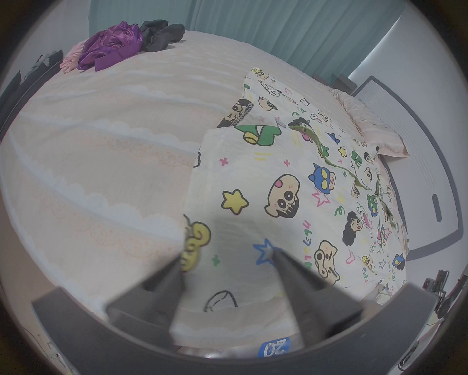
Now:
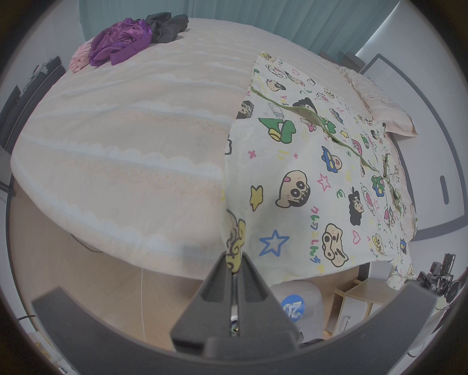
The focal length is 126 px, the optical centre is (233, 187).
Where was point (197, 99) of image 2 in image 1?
[163, 119]
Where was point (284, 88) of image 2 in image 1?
[277, 109]
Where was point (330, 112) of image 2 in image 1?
[323, 135]
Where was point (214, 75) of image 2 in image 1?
[194, 90]
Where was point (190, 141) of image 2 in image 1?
[142, 181]
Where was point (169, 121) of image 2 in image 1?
[122, 149]
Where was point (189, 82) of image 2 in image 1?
[160, 96]
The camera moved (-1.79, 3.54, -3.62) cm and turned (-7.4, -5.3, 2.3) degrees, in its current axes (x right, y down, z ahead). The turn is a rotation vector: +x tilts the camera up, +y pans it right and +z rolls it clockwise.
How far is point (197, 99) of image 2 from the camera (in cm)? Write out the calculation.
In image 1: (163, 119)
Lens distortion: too large to triangulate
Estimated depth ≈ 14.7 cm
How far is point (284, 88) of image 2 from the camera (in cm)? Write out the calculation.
In image 1: (277, 109)
Lens distortion: too large to triangulate
Estimated depth ≈ 19.6 cm
